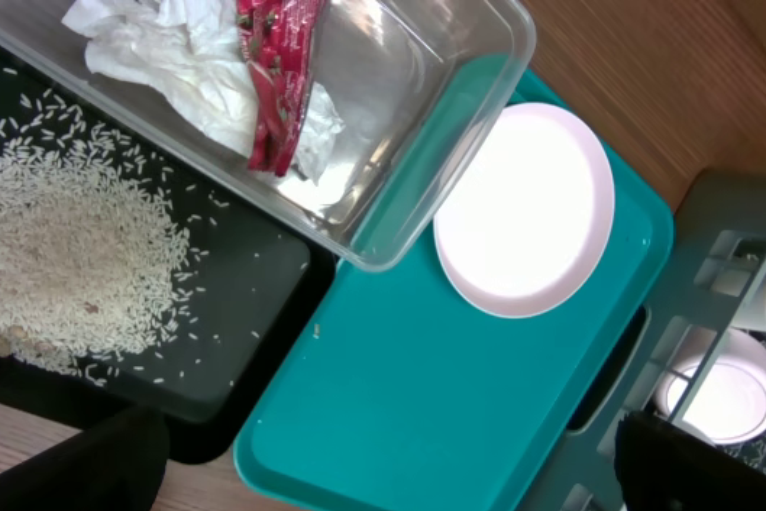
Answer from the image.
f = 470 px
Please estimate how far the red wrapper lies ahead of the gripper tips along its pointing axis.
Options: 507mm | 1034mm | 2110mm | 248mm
248mm
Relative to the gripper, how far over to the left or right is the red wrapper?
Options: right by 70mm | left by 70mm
left by 70mm
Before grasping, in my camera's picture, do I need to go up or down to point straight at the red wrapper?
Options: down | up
up
